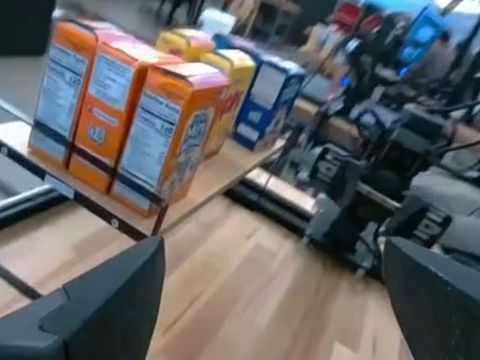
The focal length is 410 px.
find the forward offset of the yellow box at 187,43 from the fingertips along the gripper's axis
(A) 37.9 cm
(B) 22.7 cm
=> A
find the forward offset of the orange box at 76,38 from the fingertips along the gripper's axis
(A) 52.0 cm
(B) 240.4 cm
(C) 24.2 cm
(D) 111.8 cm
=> C
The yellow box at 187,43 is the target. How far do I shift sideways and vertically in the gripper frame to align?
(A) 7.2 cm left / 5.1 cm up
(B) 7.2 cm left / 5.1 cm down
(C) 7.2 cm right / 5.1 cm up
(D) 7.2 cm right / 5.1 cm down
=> A
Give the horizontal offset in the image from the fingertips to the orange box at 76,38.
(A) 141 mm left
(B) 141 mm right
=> A
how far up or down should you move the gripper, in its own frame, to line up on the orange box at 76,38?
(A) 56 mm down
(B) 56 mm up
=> B
